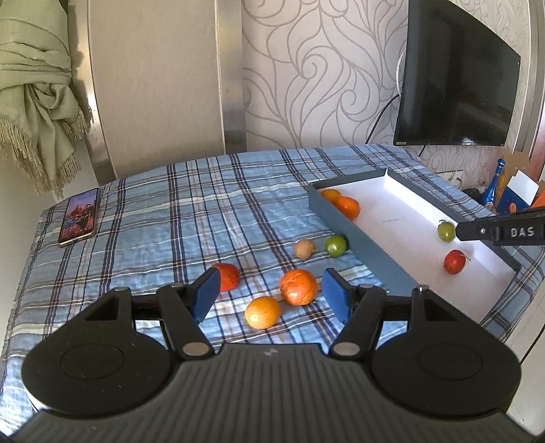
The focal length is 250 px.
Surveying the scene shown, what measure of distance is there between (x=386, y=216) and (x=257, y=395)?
0.378 meters

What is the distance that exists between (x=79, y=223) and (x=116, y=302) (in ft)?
1.291

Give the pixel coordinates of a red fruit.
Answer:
(227, 277)

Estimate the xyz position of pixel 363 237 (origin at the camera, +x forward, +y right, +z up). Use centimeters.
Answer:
(28.1, 10.6, -2.7)

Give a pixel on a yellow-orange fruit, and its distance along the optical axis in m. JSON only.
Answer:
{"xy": [262, 312], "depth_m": 0.224}

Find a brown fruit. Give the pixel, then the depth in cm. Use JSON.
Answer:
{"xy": [304, 249], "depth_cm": 30.2}

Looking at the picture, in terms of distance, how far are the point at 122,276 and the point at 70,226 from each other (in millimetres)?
186

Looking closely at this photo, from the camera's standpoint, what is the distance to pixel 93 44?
35.1 centimetres

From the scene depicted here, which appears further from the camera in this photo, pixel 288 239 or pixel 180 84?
pixel 180 84

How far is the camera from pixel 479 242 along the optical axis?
27.4 centimetres

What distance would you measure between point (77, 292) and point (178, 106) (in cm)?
43.1

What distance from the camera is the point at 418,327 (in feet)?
0.204

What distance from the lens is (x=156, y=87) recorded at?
0.465 metres

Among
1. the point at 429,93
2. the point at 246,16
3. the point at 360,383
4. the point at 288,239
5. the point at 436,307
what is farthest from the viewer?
the point at 429,93

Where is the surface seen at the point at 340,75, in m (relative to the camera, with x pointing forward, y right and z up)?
(0.614, 0.191, 0.385)

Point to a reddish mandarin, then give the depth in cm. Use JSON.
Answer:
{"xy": [299, 287], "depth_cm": 24.3}

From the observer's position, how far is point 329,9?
0.493 metres

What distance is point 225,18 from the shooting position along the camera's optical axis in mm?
409

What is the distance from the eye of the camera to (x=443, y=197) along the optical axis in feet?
1.410

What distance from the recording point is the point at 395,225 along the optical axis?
0.355m

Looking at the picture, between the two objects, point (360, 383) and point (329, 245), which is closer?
point (360, 383)

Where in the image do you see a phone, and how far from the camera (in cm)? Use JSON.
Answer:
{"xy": [80, 216], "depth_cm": 36.7}

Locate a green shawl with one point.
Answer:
[37, 95]
